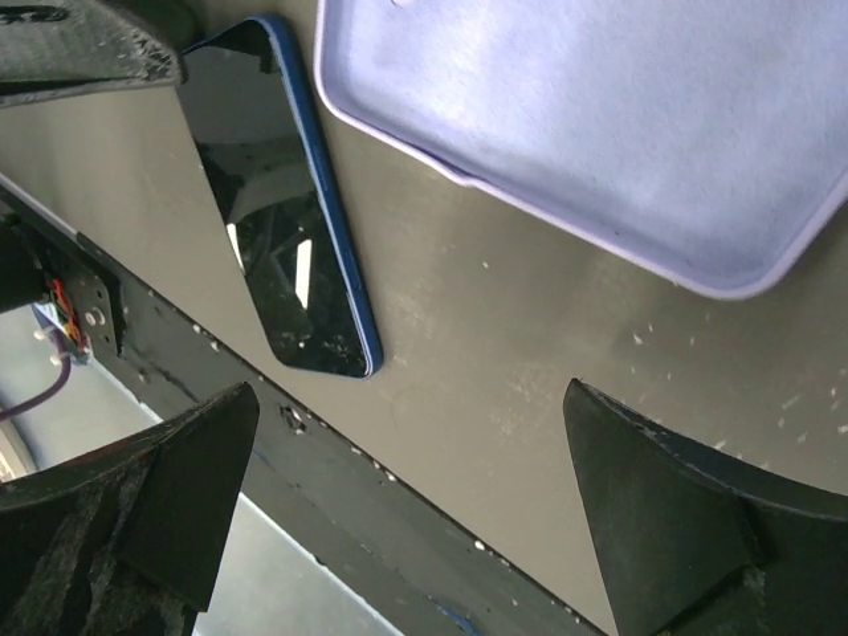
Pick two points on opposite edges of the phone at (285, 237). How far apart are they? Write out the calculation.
True span: about 14.6 cm
Opposite edges: (226, 30), (324, 371)
Span in pixels = sqrt((324 - 226)^2 + (371 - 30)^2) = 355 px
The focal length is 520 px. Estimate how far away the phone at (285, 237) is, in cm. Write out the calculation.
Depth = focal length * true span / span in pixels = 520 * 14.6 / 355 = 21.4 cm
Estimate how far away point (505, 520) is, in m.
0.228
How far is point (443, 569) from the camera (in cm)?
26.6
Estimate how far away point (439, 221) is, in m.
0.183
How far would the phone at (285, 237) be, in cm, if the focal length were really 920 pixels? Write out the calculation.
Depth = focal length * true span / span in pixels = 920 * 14.6 / 355 = 37.8 cm
